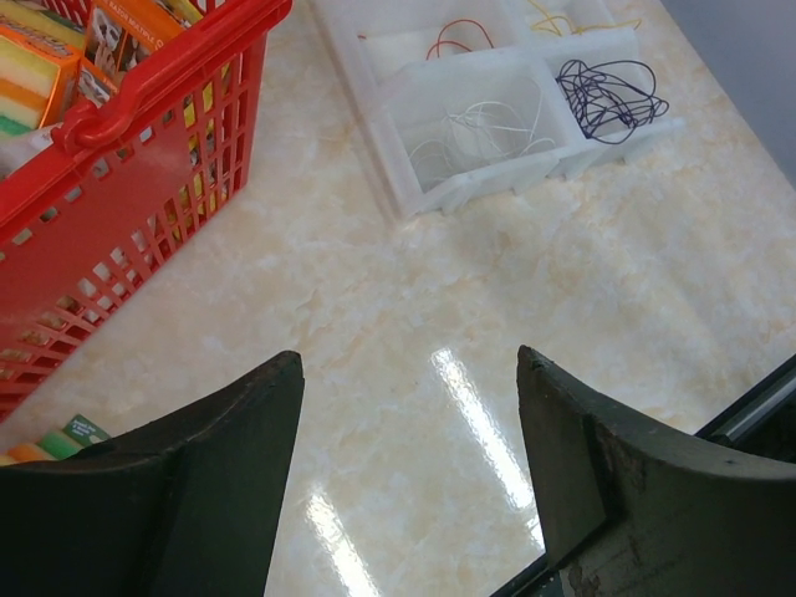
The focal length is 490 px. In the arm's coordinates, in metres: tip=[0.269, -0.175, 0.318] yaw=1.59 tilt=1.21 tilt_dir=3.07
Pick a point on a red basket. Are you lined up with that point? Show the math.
Red basket: at (97, 212)
Going straight down, the gripper lands at: (333, 430)
Gap right in the image: about -0.152 m
Gap up in the image: about 0.106 m
Image right, in the arm's axes = (cos(yaw), sin(yaw)) = (cos(1.59), sin(1.59)) = (-0.019, 1.000)
Image up, in the arm's axes = (-sin(yaw), cos(yaw)) = (-1.000, -0.019)
Move = gap right * image right + gap up * image up = -0.152 * (-0.019, 1.000) + 0.106 * (-1.000, -0.019) = (-0.103, -0.154) m
New position = tip + move = (0.269, -0.175) + (-0.103, -0.154) = (0.166, -0.329) m
Distance to move = sqrt((-0.103)^2 + (-0.154)^2) = 0.185 m
Lined up (within 0.02 m)? 0.185 >= 0.02, so no
